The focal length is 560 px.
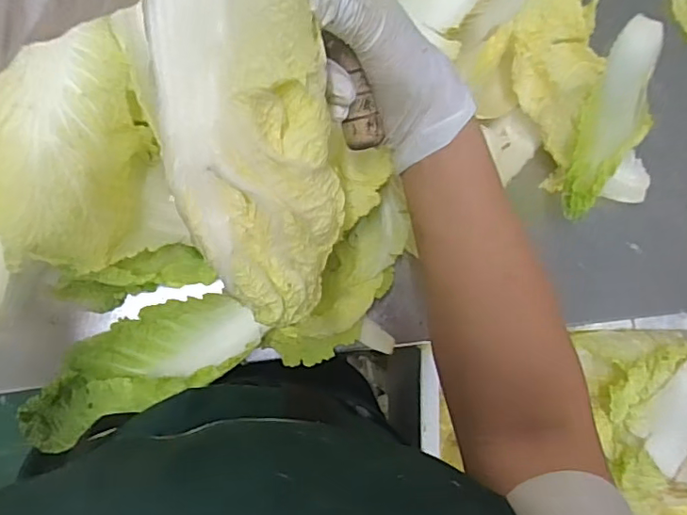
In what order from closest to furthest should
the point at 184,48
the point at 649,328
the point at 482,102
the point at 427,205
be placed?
the point at 184,48, the point at 427,205, the point at 482,102, the point at 649,328

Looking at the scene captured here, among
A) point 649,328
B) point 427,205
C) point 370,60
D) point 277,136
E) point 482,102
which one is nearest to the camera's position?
point 277,136

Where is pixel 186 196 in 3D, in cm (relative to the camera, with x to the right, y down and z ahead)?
(-7.6, -2.9, 26.9)

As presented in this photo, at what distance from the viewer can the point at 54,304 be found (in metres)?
0.50

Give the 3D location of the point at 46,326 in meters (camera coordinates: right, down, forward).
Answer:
(-0.264, 0.061, 0.498)

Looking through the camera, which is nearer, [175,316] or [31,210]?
[31,210]

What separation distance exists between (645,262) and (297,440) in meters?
0.44

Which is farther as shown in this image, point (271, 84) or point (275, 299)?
point (275, 299)

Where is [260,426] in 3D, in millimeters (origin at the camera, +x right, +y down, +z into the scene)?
(-45, 92, 299)

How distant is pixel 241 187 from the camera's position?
274 millimetres

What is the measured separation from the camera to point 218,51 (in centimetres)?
24.6

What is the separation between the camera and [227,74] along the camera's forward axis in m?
0.25

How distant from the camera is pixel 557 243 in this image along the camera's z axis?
21.33 inches

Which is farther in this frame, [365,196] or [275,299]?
[365,196]

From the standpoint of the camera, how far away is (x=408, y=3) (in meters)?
0.43

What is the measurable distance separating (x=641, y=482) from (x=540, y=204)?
30.8 cm

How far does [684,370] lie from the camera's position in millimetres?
588

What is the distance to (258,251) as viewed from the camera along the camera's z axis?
0.964 feet

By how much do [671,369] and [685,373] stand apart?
0.058ft

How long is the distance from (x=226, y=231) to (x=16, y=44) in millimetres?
114

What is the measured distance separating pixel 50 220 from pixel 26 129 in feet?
0.21

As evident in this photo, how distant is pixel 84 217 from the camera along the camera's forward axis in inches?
15.66

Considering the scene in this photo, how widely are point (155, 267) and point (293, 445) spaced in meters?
0.22
